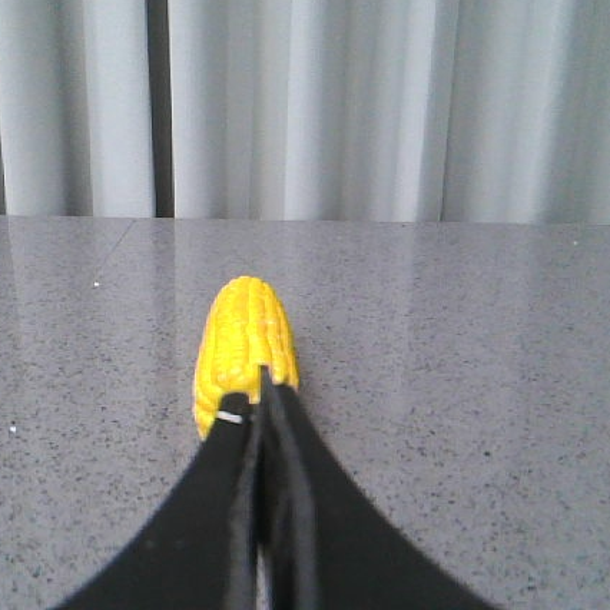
Input: Compute the distance along the gripper's forward axis from the finger tips to the corn at x=248, y=331. I need it in millimeters. Digits only.
Output: 195
Input: The corn at x=248, y=331, left or right of the fingertips, and how much? I need it in millimeters.
Output: 5 to the left
